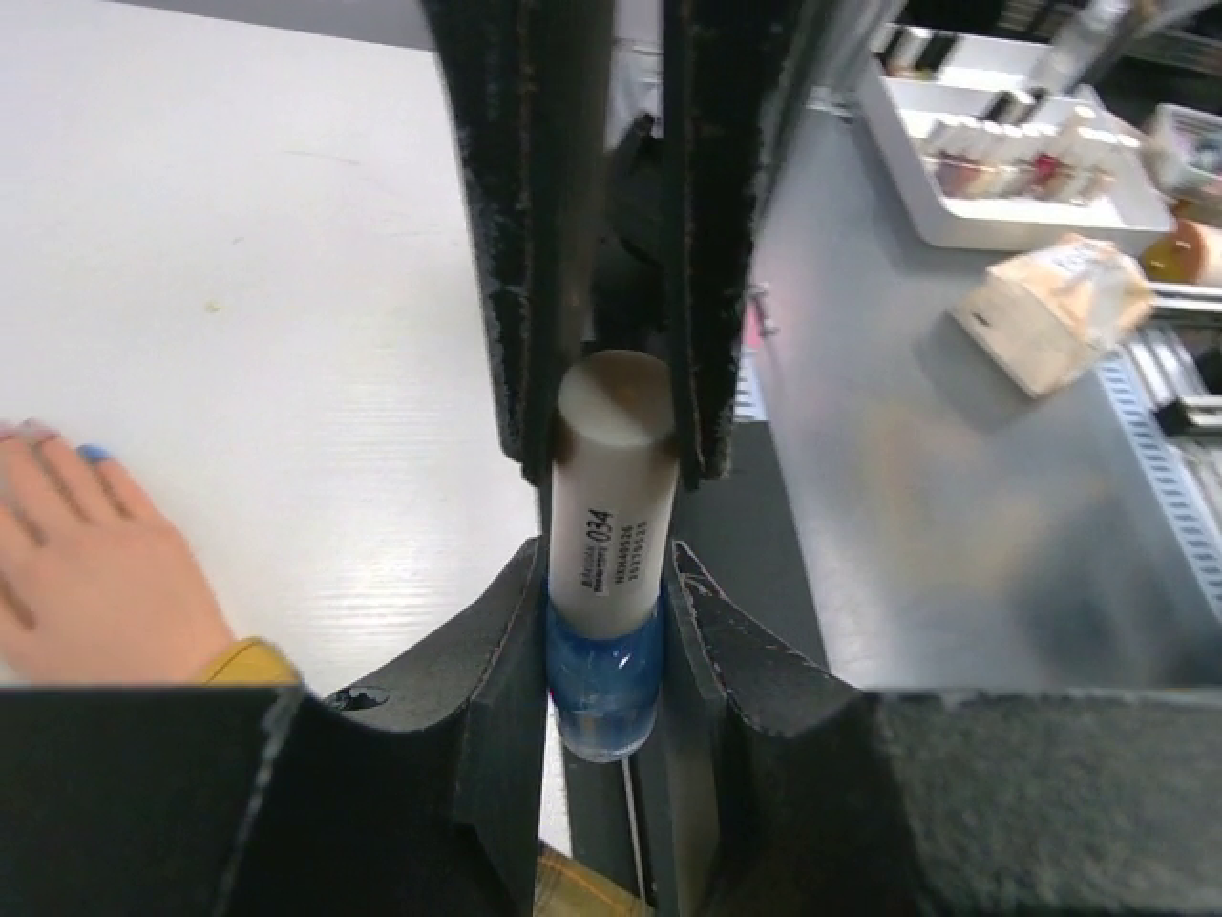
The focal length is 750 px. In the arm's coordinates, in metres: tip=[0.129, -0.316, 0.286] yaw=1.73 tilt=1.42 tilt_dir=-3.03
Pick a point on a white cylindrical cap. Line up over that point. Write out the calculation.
White cylindrical cap: at (617, 459)
Going straight down, the gripper lands at: (473, 764)
Offset right in the image ≈ -0.016 m, ignoring height (the point only appears right of the landing spot because of the viewpoint)
Offset up in the image ≈ -0.020 m, ignoring height (the point only appears above the landing spot because of the viewpoint)
Image right, in the arm's axes = (cos(yaw), sin(yaw)) = (cos(1.73), sin(1.73)) = (-0.159, 0.987)
Image up, in the arm's axes = (-sin(yaw), cos(yaw)) = (-0.987, -0.159)
Move = offset right · image right + offset up · image up = -0.016 · (-0.159, 0.987) + (-0.020) · (-0.987, -0.159) = (0.022, -0.013) m
Target = tip + move = (0.129, -0.316) + (0.022, -0.013) = (0.151, -0.329) m
Distance to move = √(0.022² + (-0.013)²) = 0.026 m
Lined up already (within 0.02 m)? 0.026 ≥ 0.02, so no
